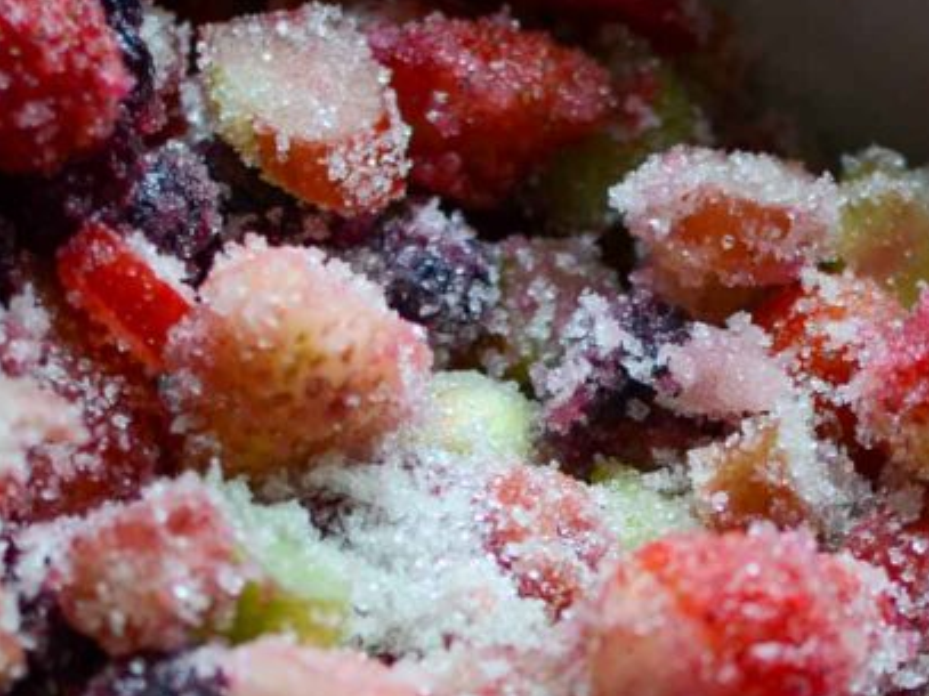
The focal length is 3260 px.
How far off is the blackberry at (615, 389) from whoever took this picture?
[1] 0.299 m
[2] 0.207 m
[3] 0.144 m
[1]
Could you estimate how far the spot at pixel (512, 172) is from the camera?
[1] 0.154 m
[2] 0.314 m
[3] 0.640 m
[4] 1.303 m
[2]
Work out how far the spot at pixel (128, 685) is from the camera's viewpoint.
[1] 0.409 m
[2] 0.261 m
[2]
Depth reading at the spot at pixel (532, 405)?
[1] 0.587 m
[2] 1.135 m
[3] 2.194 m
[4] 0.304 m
[4]
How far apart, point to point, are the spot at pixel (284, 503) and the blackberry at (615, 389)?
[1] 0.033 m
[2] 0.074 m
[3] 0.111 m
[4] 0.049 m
[1]
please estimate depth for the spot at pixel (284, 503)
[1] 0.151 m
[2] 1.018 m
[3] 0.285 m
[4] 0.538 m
[3]
